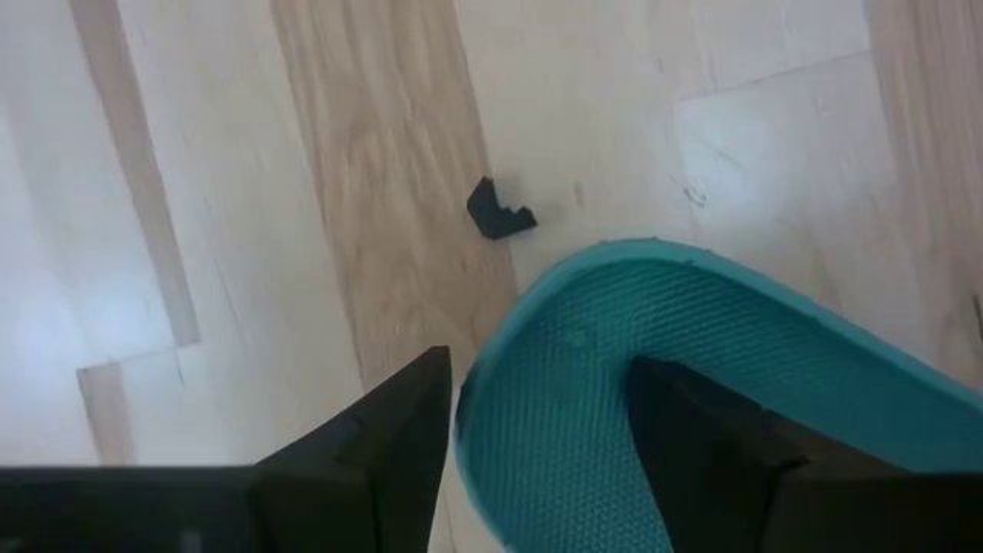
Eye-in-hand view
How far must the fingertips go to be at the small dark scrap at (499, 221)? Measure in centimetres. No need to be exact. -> 3 centimetres
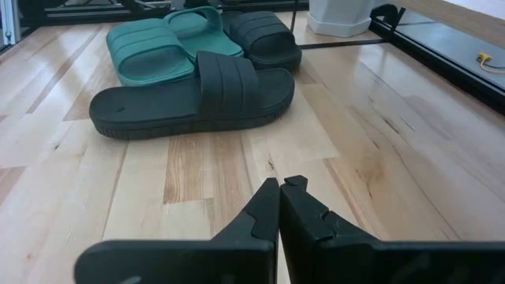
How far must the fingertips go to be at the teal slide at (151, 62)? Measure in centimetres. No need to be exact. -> 32 centimetres
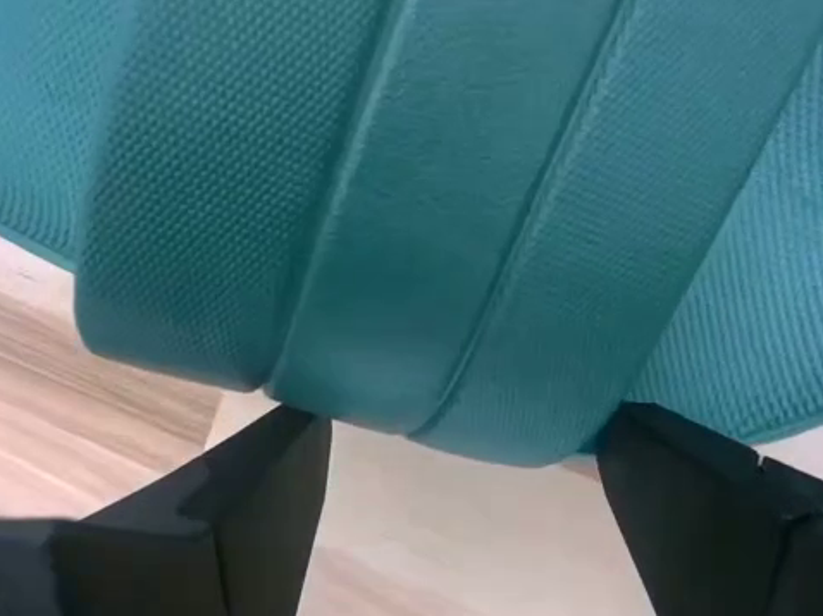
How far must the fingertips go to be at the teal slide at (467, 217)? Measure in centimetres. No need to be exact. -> 5 centimetres
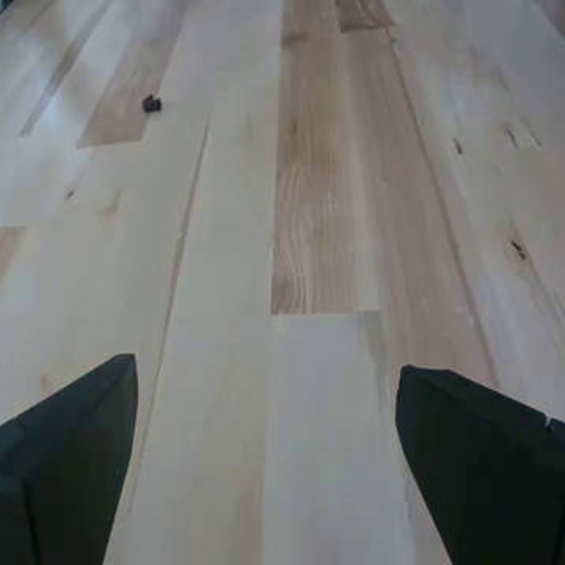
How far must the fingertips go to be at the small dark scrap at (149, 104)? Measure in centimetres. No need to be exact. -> 29 centimetres
